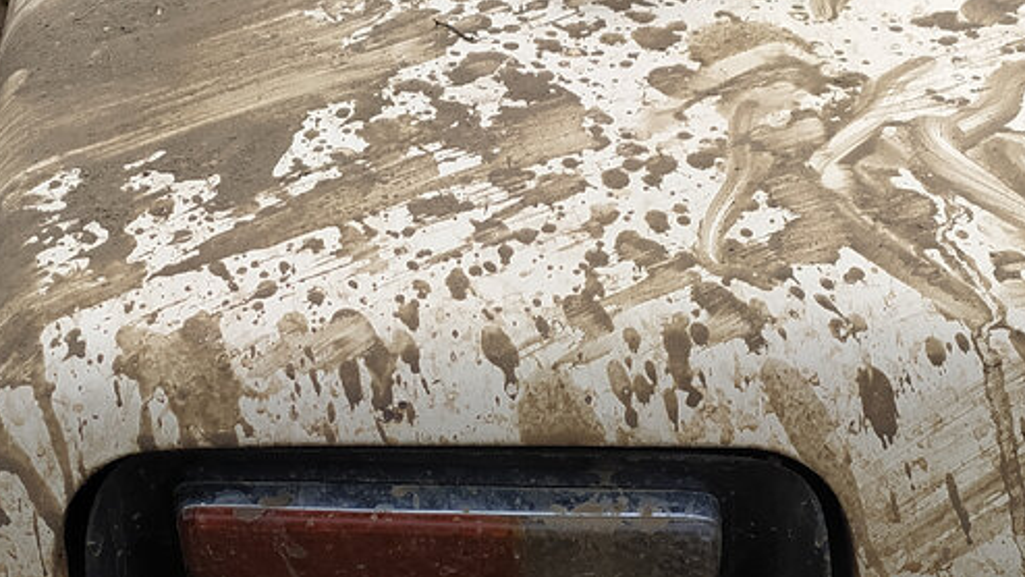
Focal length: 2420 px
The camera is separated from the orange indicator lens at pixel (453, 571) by 86.3 centimeters.
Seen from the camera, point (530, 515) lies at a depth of 85.2 centimeters.
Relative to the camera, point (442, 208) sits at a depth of 88.3 centimeters.
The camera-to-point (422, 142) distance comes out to 91.8 centimeters.
